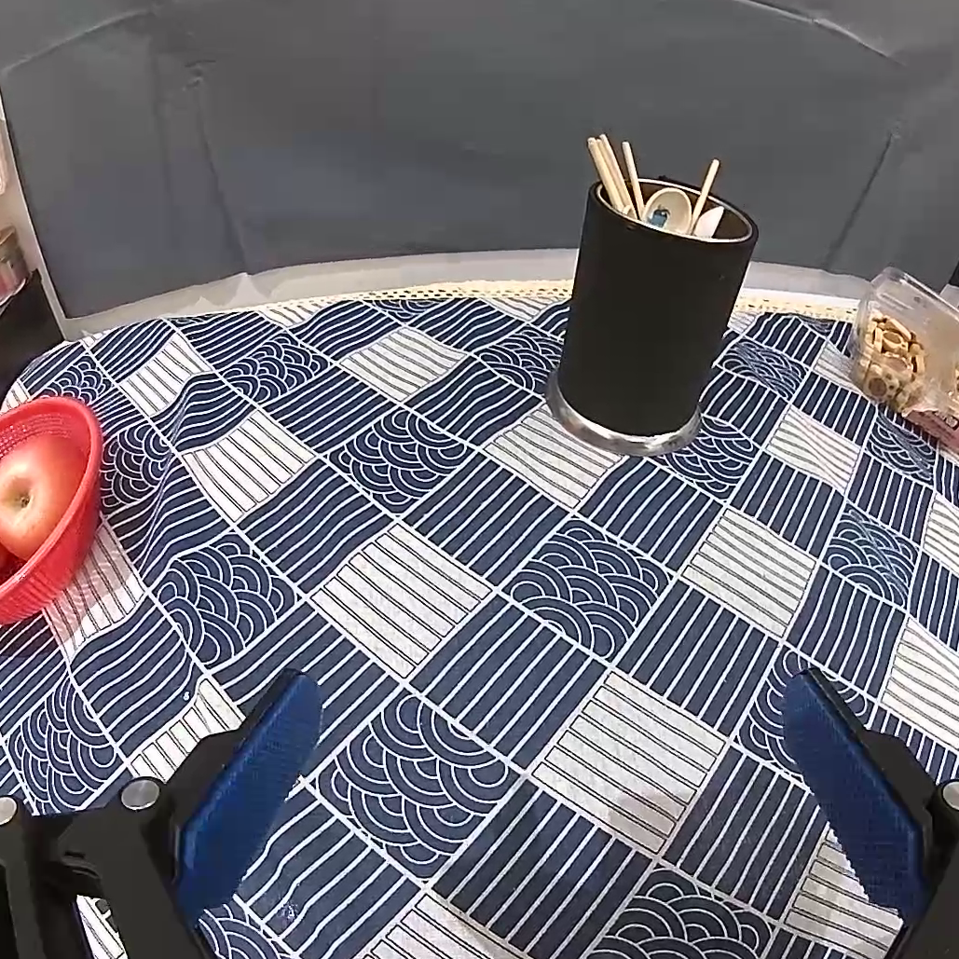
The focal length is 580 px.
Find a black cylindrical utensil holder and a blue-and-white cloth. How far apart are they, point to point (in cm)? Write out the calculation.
Black cylindrical utensil holder: at (649, 327), depth ≈ 32.5 cm
Blue-and-white cloth: at (513, 560), depth ≈ 33.1 cm
Gap across the image ≈ 15.9 cm
Depth gap = 33.1 - 32.5 = 0.6 cm
Total distance = sqrt(gap across the image^2 + depth gap^2) = sqrt(15.9^2 + 0.6^2) = 15.9 cm
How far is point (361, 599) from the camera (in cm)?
30.1
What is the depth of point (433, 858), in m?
0.223
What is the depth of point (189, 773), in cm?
7.1
